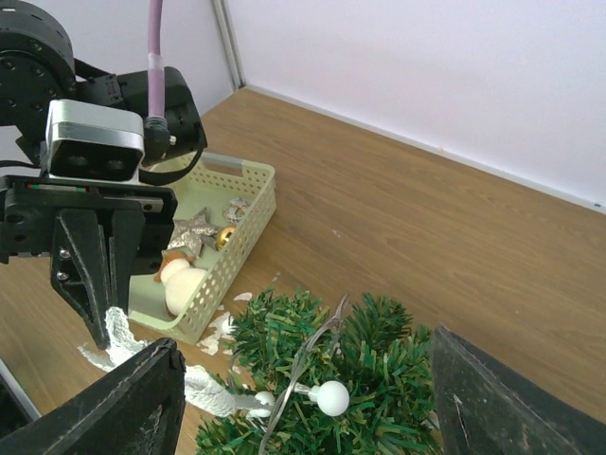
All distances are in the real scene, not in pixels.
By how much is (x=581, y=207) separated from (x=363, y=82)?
0.44 m

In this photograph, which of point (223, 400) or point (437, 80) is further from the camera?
point (437, 80)

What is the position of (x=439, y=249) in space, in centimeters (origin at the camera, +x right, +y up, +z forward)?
(20.4, -3.1, 55.7)

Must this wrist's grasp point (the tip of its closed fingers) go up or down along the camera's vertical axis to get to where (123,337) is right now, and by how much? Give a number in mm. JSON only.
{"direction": "down", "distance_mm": 23}

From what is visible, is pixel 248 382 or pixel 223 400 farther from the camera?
pixel 248 382

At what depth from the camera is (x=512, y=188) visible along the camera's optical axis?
620 millimetres

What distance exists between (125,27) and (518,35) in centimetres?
67.2

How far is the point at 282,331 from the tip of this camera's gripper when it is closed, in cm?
12.5

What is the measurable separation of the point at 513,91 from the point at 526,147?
10.1 cm

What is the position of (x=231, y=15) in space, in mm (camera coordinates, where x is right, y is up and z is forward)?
(-165, 483, 832)

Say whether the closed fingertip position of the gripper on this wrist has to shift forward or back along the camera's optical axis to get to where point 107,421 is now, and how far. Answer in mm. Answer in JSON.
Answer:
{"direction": "back", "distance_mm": 34}

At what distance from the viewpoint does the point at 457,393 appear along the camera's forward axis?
0.08 meters

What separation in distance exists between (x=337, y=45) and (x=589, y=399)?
670 millimetres

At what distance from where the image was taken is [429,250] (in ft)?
1.83

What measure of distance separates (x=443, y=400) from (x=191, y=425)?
42.8 centimetres

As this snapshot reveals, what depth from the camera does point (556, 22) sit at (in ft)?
1.56

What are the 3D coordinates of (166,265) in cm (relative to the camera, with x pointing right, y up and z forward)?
(-21.3, -5.7, 56.9)

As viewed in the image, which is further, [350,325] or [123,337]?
[350,325]

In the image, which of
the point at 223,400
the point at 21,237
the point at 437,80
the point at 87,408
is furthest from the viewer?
the point at 437,80

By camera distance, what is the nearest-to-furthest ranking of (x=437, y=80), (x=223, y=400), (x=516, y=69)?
1. (x=223, y=400)
2. (x=516, y=69)
3. (x=437, y=80)

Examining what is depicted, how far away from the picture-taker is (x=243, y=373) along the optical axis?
46.5cm

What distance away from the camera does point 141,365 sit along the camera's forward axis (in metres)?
0.08

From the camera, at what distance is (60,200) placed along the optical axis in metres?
0.21

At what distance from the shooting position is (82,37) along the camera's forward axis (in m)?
0.64

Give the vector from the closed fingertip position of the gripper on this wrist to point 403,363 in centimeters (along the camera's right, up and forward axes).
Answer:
(5.5, -4.3, 11.2)

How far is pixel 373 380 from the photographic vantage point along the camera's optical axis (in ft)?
0.68

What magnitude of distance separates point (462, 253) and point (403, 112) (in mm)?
316
